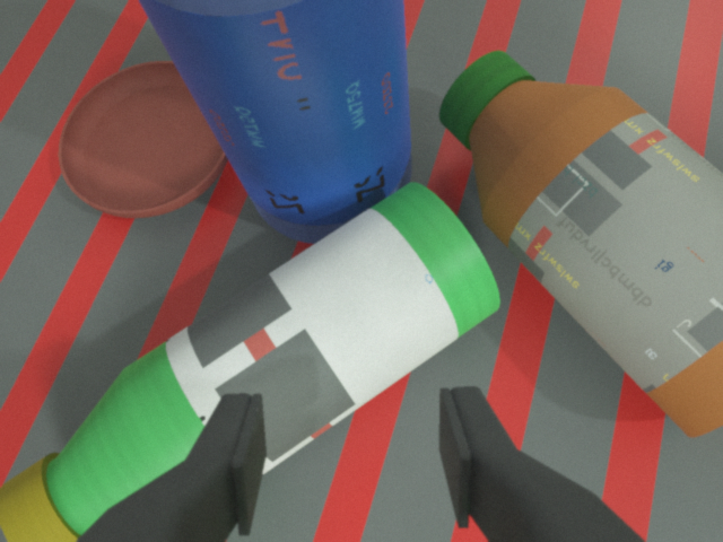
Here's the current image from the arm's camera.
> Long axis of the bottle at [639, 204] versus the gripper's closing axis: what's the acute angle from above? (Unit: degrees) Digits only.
55
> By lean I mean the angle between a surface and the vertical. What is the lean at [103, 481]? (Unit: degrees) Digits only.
63
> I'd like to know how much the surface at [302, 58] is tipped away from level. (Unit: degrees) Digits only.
90
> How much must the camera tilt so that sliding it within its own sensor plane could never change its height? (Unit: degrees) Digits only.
23
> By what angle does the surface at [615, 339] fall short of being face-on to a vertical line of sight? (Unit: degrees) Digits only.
81
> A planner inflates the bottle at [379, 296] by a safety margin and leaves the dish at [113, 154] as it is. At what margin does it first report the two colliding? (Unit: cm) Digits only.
5.3
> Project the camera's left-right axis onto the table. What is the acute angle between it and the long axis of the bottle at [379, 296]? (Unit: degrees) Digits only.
34
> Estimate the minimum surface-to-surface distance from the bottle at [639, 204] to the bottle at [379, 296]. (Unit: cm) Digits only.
1.4
